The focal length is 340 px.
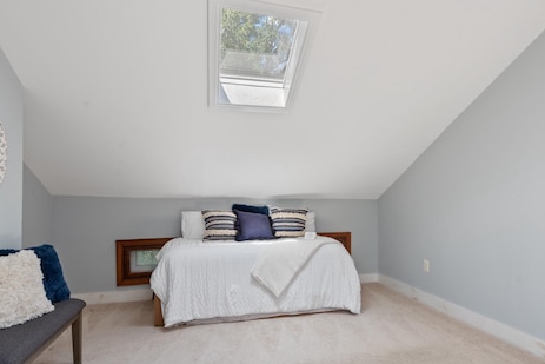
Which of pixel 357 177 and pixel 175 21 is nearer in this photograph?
pixel 175 21

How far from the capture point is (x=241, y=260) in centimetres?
296

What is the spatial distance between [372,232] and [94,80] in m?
3.46

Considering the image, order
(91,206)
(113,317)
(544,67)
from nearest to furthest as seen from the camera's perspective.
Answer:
(544,67) → (113,317) → (91,206)

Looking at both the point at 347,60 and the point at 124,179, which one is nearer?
the point at 347,60

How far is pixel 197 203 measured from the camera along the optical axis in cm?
399

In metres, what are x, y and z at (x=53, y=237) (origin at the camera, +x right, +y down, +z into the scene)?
(-2.25, 0.58, 3.63)

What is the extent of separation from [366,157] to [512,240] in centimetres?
156

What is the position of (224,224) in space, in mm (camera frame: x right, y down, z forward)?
(-502, 458, 3612)

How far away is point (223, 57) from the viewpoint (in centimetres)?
270

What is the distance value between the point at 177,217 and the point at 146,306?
3.27 ft

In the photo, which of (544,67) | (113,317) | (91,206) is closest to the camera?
(544,67)

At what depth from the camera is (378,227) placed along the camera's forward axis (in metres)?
4.38

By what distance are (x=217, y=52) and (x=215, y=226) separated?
1.79 m

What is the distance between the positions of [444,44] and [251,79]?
148cm

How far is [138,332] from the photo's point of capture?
2738 mm

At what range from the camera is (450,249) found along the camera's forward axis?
3.01 meters

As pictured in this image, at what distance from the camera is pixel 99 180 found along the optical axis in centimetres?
352

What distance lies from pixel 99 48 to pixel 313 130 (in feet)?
5.71

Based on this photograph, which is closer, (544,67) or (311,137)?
(544,67)

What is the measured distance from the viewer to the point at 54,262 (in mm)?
2149

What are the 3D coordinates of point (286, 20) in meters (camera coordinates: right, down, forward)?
(0.11, -1.13, 2.48)

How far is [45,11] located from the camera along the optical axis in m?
2.17
